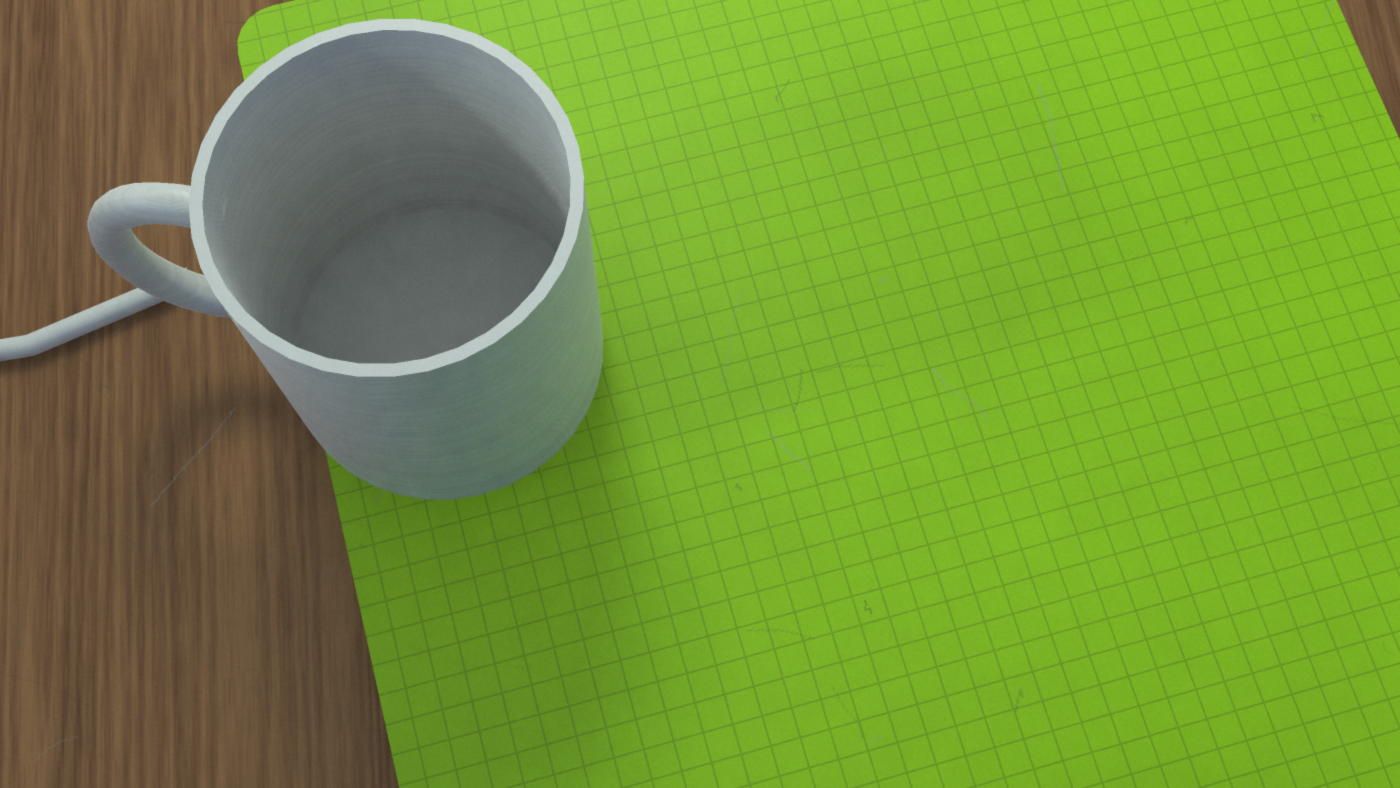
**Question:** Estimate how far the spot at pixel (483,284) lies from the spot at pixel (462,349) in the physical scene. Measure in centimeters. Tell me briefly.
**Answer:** Straight line: 11.4 cm.

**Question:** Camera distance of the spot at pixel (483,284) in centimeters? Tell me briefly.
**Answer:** About 47.9 cm.

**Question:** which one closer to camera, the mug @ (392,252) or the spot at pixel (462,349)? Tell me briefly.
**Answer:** The spot at pixel (462,349), I think.

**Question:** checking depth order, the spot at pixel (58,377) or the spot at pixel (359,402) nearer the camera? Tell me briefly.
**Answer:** It looks like the spot at pixel (359,402) is nearer.

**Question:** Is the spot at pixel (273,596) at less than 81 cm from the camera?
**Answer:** Yes.

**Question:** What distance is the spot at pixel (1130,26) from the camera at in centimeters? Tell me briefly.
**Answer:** About 51.2 cm from the camera.

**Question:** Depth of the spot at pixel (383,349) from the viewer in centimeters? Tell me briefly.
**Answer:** About 47.2 cm from the camera.

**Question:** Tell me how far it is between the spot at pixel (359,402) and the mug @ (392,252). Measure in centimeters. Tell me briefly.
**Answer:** It comes to 10.7 cm.

